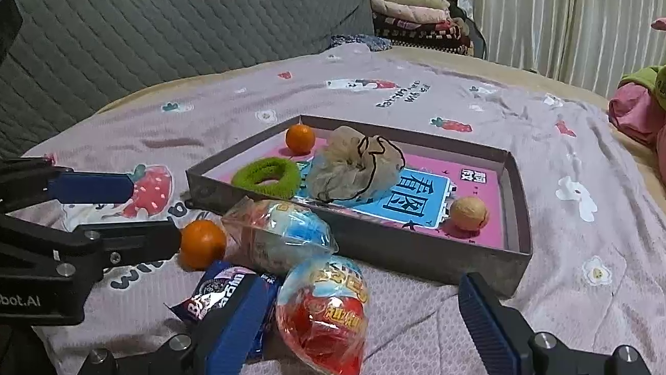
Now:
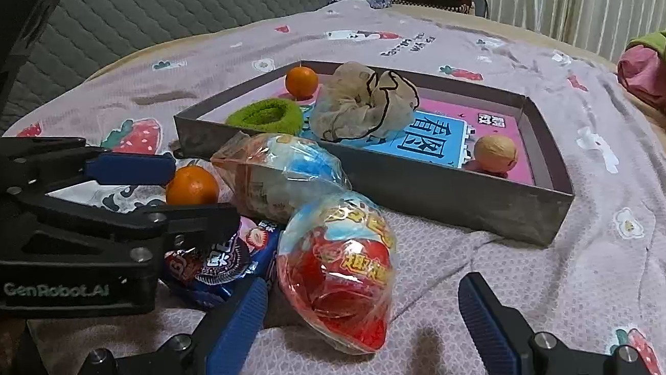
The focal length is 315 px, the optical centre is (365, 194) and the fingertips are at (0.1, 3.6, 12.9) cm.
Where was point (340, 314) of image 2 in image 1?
[323, 352]
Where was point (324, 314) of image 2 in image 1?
[311, 351]
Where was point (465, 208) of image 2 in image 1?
[436, 265]
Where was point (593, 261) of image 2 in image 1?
[551, 309]
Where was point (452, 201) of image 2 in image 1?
[425, 259]
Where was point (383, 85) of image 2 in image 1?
[371, 150]
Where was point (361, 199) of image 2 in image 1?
[343, 262]
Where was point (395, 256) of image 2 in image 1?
[370, 307]
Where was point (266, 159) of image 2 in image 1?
[268, 225]
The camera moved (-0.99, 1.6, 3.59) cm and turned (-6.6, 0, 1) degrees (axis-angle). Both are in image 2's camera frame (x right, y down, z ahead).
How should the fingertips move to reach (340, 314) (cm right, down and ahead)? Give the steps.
Same point in image 1: (323, 352)
Lens distortion: too large to triangulate
Depth ≈ 11.0 cm
Right of the camera ≈ -0.9 cm
Down from the camera ≈ 4.4 cm
Offset = (right, down, depth) − fingertips = (-0.9, 4.4, 11.0) − (0.1, 3.6, 12.9) = (-1.0, 0.8, -1.9) cm
Would the fingertips close on that exact spot? yes
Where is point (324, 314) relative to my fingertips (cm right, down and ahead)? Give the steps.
Same point in image 1: (311, 351)
Lens distortion: too large to triangulate
Depth ≈ 10.9 cm
Right of the camera ≈ -1.5 cm
Down from the camera ≈ 4.4 cm
Offset = (right, down, depth) − fingertips = (-1.5, 4.4, 10.9) − (0.1, 3.6, 12.9) = (-1.6, 0.8, -2.0) cm
Would the fingertips close on that exact spot? yes
